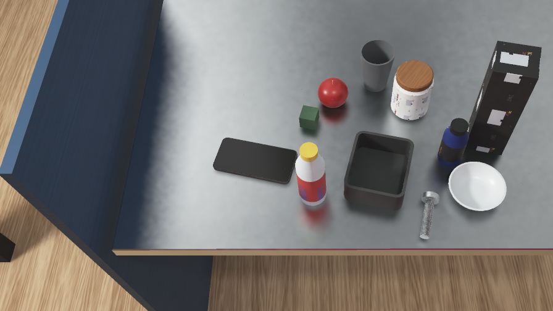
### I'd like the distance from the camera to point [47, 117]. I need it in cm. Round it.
About 84 centimetres.

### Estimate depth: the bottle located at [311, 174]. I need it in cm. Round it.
The camera is 92 centimetres from the bottle located at [311, 174].

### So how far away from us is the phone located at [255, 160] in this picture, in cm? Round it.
Close to 106 centimetres.

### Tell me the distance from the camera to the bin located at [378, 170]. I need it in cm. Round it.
Depth: 103 centimetres.

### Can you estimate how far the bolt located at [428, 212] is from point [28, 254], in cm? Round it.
It's about 163 centimetres.

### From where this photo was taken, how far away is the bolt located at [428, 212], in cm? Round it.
It's 96 centimetres away.

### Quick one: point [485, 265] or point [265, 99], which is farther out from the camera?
I think point [485, 265].

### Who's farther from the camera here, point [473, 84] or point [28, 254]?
Point [28, 254] is the farther one.

